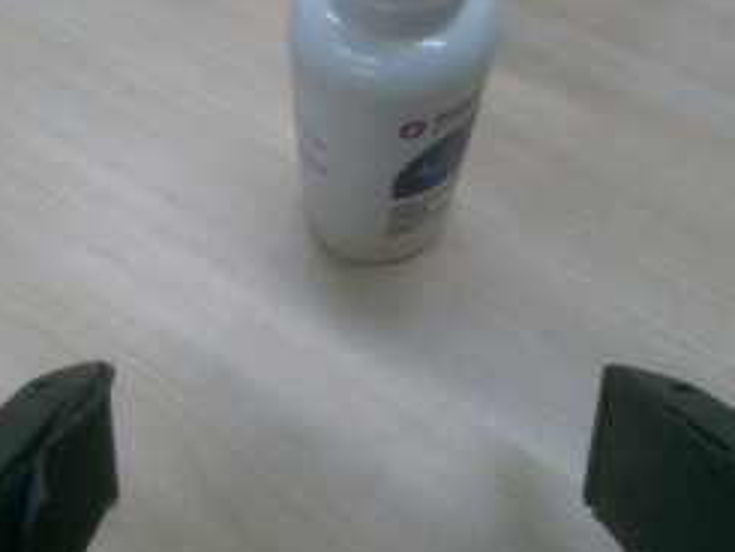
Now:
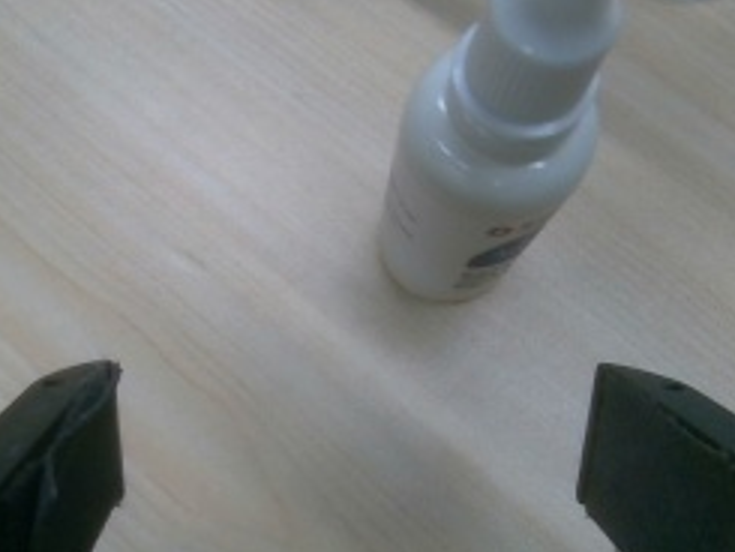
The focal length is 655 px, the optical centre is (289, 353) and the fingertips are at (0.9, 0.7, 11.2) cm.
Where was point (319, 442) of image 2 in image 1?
[265, 431]
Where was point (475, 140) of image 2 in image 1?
[365, 16]
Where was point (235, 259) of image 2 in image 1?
[154, 250]
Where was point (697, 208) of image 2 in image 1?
[636, 137]
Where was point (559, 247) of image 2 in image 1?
[498, 191]
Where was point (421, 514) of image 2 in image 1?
[391, 496]
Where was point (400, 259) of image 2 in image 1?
[325, 214]
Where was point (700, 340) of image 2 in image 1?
[668, 265]
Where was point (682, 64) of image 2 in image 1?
[591, 7]
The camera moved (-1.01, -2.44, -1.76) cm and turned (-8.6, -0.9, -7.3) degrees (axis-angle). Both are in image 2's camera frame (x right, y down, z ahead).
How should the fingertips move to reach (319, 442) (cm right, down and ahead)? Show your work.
Match in image 1: (265, 431)
Lens distortion: small
Without the rotation = (265, 431) rotated by (8.6, 0.9, 7.3) degrees = (272, 330)
Shift in y = 330 − 442 = -112 px
Pixels from centre = 330 − 353 = -23 px
Depth = (focal length × move down − pixels from centre × move ahead) ÷ shift = (655 × (-2.44) − (-23) × (-1.76)) ÷ (-112) = (-1598.2 − 40.48) ÷ (-112) = -1638.68 ÷ (-112) = 14.6 cm
Right of the camera = (x − centre x) × depth ÷ focal length = (319 − 289) × 14.6 ÷ 655 = 0.7 cm
Down from the camera = (y − centre y) × depth ÷ focal length = (442 − 353) × 14.6 ÷ 655 = 2.0 cm
Offset = (right, down, depth) − fingertips = (0.7, 2.0, 14.6) − (0.9, 0.7, 11.2) = (-0.2, 1.3, 3.4) cm
Between the fingers? no
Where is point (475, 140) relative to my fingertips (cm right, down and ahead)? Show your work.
Match in image 1: (365, 16)
Lens distortion: small
Without the rotation = (365, 16) rotated by (8.6, 0.9, 7.3) degrees = (436, -106)
Shift in y = -106 − 140 = -246 px
Pixels from centre = -106 − 353 = -459 px
Depth = (focal length × move down − pixels from centre × move ahead) ÷ shift = (655 × (-2.44) − (-459) × (-1.76)) ÷ (-246) = (-1598.2 − 807.84) ÷ (-246) = -2406.04 ÷ (-246) = 9.8 cm
Right of the camera = (x − centre x) × depth ÷ focal length = (475 − 289) × 9.8 ÷ 655 = 2.8 cm
Down from the camera = (y − centre y) × depth ÷ focal length = (140 − 353) × 9.8 ÷ 655 = -3.2 cm
Offset = (right, down, depth) − fingertips = (2.8, -3.2, 9.8) − (0.9, 0.7, 11.2) = (1.9, -3.9, -1.4) cm
Between the fingers? no
